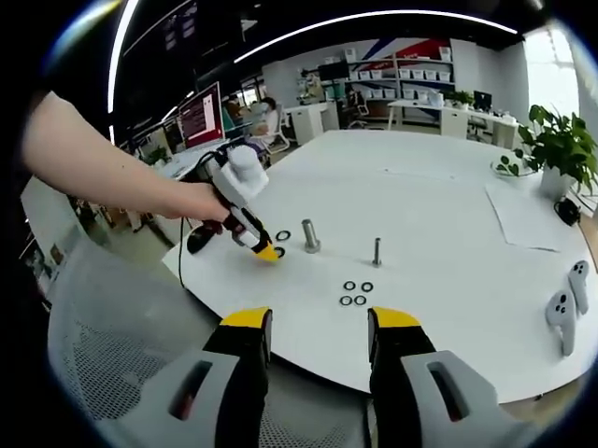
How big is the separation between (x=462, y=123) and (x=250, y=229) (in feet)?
10.036

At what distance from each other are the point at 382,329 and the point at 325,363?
185 mm

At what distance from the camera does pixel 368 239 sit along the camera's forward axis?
0.378 meters

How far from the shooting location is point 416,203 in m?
0.436

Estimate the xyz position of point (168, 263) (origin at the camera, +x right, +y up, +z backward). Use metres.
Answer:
(-0.402, -0.114, -0.437)

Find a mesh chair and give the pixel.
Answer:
(112,354)

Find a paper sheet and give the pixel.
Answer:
(523, 219)

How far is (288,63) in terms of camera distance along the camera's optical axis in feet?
14.258

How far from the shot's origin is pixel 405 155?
2.246 feet

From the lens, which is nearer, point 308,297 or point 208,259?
point 308,297

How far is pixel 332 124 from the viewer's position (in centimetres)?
390.4

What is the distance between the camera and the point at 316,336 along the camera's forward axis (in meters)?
0.245

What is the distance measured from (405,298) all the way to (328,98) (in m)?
4.560

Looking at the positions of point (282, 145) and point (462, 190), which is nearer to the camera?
point (462, 190)

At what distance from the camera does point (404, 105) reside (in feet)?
7.622

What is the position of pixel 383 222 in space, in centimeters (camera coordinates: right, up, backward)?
(15.3, 0.1, -40.6)

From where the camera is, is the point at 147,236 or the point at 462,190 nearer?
the point at 462,190

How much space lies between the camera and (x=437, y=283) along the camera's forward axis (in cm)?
26.2

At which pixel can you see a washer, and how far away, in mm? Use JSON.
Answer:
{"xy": [283, 235], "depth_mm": 437}

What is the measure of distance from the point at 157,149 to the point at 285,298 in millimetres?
3469

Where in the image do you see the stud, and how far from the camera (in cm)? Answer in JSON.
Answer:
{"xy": [309, 236], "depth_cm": 36.1}
